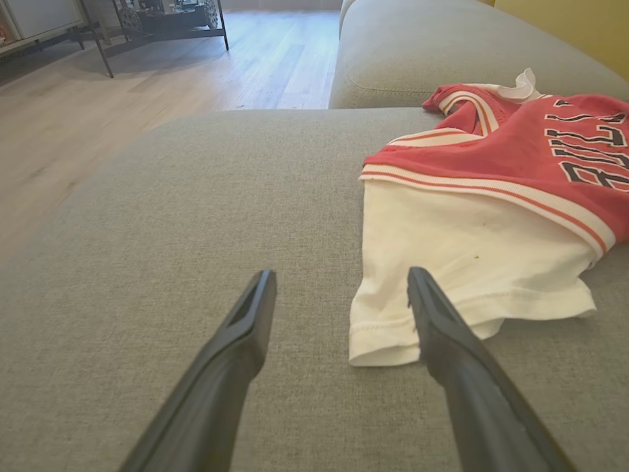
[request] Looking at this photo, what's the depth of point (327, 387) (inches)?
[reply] 6.1
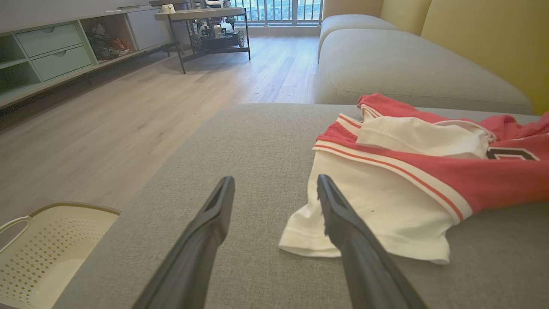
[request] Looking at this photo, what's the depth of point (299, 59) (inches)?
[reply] 75.1
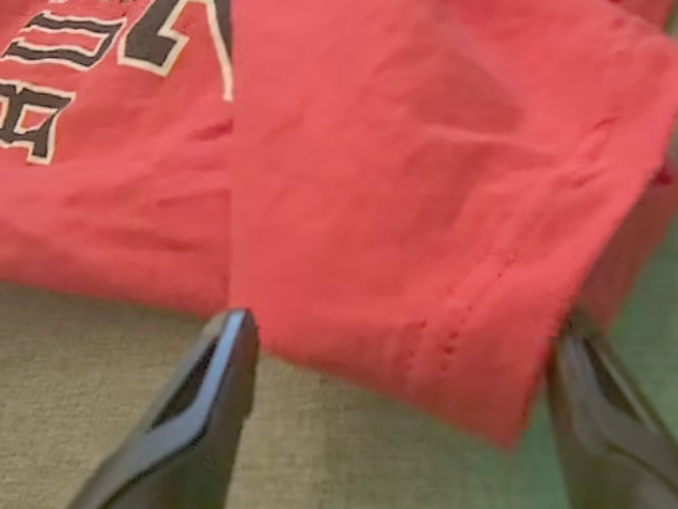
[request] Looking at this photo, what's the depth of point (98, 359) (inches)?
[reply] 6.1
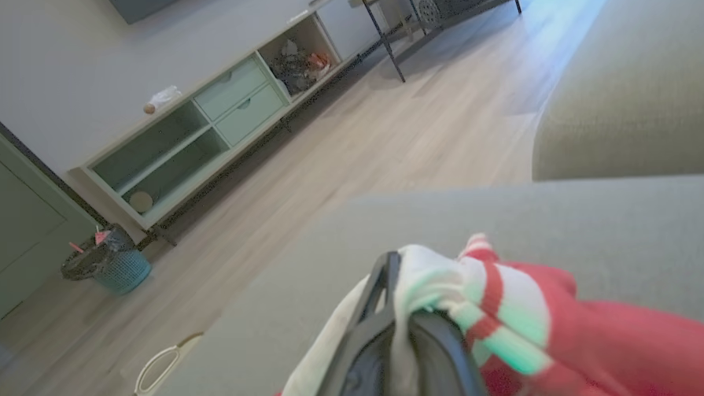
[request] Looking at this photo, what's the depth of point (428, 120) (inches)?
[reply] 54.4
